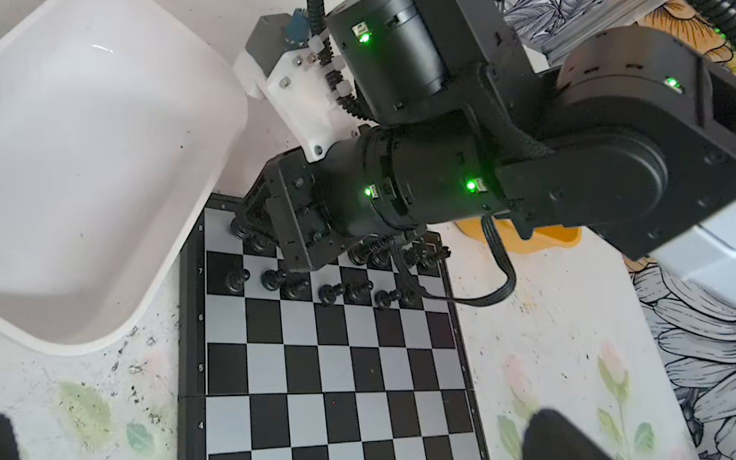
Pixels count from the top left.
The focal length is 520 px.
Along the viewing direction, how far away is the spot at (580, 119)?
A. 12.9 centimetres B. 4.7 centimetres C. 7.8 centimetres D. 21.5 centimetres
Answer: D
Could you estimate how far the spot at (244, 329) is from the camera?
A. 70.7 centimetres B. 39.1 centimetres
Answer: B
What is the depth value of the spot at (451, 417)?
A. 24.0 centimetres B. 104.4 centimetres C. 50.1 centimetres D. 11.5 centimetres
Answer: C
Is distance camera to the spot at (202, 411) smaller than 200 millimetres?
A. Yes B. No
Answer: B
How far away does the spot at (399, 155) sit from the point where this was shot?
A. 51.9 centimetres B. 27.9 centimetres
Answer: B
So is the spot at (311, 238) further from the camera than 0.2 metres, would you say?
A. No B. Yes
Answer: B
